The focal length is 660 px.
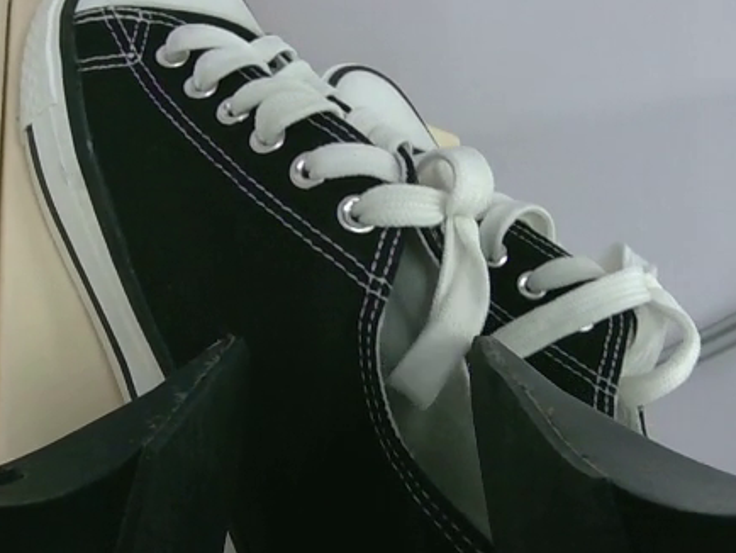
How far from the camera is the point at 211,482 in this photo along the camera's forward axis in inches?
4.36

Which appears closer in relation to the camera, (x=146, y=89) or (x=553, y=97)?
(x=146, y=89)

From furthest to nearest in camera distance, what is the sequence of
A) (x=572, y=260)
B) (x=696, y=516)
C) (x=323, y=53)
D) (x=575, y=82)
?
(x=575, y=82)
(x=323, y=53)
(x=572, y=260)
(x=696, y=516)

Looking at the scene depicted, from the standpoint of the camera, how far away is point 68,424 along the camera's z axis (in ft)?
0.533

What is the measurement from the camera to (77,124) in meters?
0.180

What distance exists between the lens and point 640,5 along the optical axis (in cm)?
43.1

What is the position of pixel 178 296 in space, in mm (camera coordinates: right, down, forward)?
(-46, 5, 161)

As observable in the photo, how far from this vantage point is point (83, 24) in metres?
0.194

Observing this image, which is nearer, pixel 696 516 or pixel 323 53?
pixel 696 516

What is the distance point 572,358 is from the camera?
0.194 m

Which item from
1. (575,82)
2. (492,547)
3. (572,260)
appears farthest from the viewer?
(575,82)

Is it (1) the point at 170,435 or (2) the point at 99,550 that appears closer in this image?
(2) the point at 99,550

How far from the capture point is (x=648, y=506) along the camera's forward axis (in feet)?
0.185

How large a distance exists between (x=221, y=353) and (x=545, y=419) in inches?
2.55

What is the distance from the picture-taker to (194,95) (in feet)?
0.573

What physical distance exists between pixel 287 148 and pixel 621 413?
0.394ft

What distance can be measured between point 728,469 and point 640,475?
0.898m

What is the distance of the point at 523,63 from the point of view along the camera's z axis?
1.496 ft

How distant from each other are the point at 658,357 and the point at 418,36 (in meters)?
0.292

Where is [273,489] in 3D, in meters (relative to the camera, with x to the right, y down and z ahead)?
(-0.021, 0.047, 0.147)

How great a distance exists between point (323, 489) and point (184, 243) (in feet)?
0.222

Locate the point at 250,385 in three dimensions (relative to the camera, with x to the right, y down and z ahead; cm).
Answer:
(-2.6, 2.4, 14.8)

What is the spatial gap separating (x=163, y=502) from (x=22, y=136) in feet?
0.496
